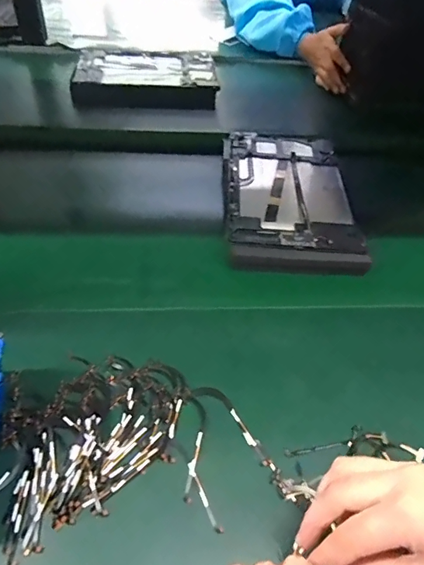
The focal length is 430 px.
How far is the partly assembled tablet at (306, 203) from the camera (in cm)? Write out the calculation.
Edges: (225, 233), (363, 234)
Real size ≈ 18.3 cm
Size in pixels = √((363 - 225)² + (234 - 233)²) = 138 px
Depth = focal length · real size / size in pixels = 430 · 18.3 / 138 = 57.0 cm
